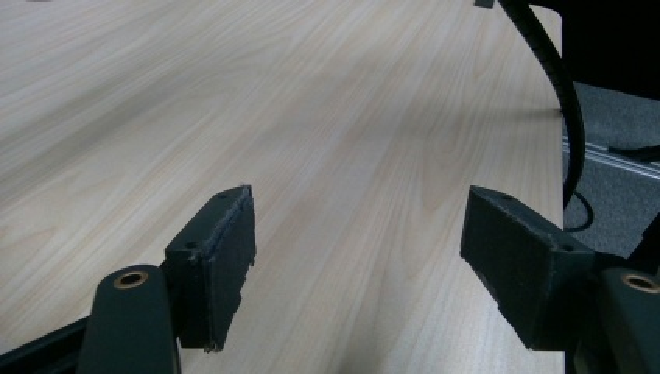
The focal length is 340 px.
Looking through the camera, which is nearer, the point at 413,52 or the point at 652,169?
the point at 413,52

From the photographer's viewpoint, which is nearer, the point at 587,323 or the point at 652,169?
the point at 587,323

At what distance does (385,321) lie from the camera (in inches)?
5.71

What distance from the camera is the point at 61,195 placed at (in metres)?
0.183

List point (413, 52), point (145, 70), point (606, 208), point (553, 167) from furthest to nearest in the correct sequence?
point (606, 208) > point (413, 52) > point (145, 70) > point (553, 167)

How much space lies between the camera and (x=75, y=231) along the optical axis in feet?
0.553

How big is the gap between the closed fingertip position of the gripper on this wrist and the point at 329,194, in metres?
0.078

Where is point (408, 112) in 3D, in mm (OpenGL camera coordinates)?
(56, 53, -242)

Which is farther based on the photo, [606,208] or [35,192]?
[606,208]

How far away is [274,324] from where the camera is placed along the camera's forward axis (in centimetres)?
14.2

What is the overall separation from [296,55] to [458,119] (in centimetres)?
14.6

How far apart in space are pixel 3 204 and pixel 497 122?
303 mm

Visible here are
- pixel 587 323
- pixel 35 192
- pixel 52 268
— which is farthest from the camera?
pixel 35 192

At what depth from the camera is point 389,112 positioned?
0.241m

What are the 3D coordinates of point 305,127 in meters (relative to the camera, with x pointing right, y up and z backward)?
(-0.016, 0.041, -0.228)

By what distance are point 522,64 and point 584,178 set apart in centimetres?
99.6

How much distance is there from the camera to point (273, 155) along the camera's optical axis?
210mm

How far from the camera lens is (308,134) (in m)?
0.223

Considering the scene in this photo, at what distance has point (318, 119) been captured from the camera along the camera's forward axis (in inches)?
9.22

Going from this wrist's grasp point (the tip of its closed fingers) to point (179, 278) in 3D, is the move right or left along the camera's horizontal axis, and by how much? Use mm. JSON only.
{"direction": "left", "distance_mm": 40}

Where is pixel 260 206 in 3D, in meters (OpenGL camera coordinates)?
(-0.038, -0.010, -0.183)

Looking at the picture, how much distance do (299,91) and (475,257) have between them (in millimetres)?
196

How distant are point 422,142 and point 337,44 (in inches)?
5.55

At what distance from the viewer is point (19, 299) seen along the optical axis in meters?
0.145

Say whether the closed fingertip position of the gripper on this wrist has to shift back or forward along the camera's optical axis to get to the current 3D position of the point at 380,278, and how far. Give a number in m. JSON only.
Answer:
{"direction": "forward", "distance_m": 0.045}

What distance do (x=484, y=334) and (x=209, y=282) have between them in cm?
12.4

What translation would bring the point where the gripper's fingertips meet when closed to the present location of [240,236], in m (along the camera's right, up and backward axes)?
(-0.033, -0.005, 0.024)
